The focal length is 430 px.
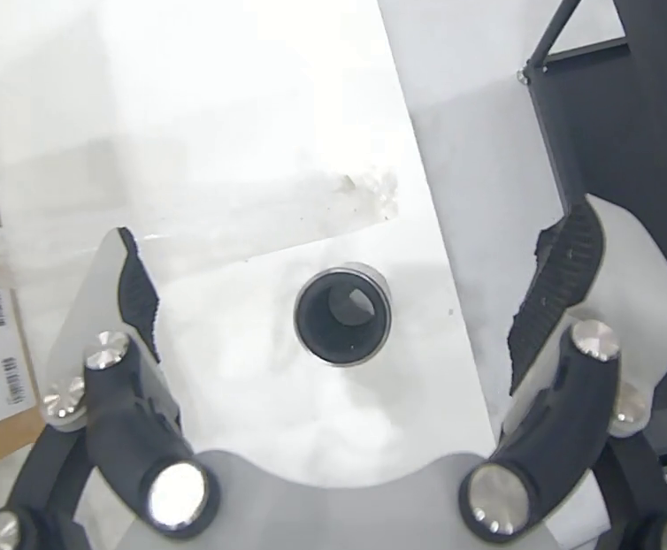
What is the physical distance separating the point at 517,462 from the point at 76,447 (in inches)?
3.06

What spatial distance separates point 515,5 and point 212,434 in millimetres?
941

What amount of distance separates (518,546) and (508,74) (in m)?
0.93

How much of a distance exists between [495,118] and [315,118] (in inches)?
25.95

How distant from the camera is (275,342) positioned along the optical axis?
0.30m

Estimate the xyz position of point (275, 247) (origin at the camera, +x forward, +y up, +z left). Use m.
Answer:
(0.297, 0.019, 0.041)

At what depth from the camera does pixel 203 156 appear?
0.30 meters

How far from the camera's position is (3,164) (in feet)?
1.08

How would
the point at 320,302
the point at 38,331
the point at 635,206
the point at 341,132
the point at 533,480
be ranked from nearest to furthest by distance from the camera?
the point at 533,480
the point at 320,302
the point at 341,132
the point at 38,331
the point at 635,206

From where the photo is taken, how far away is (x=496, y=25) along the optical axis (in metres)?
0.79

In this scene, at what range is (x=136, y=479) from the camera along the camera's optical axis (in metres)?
0.07

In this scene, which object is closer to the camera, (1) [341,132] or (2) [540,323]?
(2) [540,323]

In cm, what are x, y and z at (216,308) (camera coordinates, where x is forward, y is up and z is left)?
(30.9, -2.3, 8.3)

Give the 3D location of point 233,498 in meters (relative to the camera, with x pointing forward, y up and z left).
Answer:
(0.065, -0.031, 0.014)

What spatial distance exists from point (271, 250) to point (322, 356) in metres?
0.10

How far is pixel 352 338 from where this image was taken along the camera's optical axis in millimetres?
229

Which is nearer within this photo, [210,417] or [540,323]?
[540,323]

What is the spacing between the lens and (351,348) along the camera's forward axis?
22.5cm

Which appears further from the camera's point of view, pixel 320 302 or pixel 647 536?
pixel 320 302

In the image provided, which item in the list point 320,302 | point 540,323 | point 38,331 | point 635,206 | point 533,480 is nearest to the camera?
point 533,480

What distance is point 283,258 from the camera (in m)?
0.30

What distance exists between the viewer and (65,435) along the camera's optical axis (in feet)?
0.28

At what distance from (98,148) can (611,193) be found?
82.0 cm
